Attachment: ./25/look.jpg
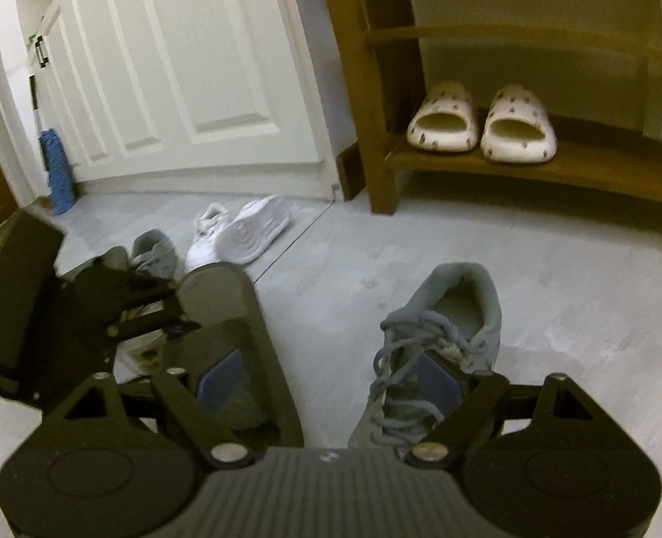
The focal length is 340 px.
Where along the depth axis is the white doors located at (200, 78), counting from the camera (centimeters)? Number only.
55.9
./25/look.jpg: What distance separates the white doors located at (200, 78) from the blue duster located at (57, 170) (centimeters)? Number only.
118.2
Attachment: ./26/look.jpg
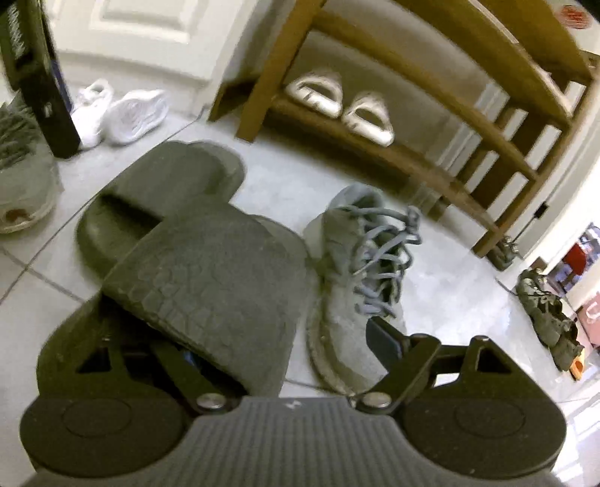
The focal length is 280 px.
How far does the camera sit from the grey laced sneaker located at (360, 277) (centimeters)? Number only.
23.5
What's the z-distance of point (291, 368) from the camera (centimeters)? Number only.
21.4
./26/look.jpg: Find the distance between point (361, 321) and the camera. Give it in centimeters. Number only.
22.3
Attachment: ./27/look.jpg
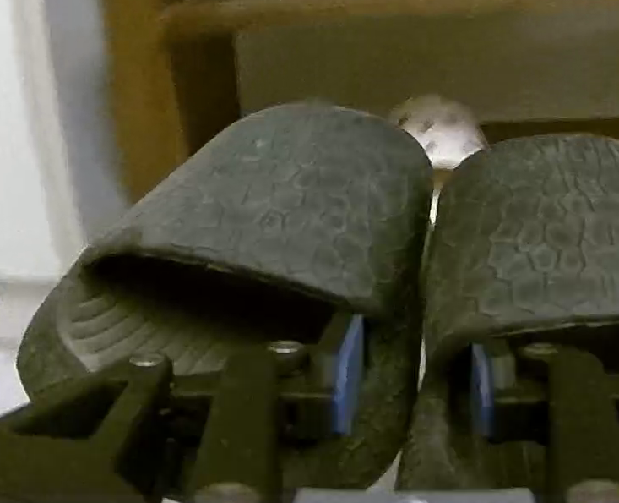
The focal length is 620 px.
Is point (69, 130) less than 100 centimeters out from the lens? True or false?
True.
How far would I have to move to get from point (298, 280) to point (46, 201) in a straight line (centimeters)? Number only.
41.2
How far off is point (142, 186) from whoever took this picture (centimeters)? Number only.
44.2
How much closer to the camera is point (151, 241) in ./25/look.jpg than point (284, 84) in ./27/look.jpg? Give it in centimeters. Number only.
26.9
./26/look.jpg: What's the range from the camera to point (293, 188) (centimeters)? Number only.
43.1
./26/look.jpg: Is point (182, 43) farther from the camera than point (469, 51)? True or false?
False.
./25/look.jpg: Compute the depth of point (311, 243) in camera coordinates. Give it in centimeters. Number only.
51.0
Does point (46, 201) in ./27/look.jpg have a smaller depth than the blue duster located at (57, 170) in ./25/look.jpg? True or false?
True.
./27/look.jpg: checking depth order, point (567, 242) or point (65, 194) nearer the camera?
point (567, 242)
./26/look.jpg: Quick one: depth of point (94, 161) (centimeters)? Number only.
27.9
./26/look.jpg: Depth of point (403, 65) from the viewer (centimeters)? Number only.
40.0
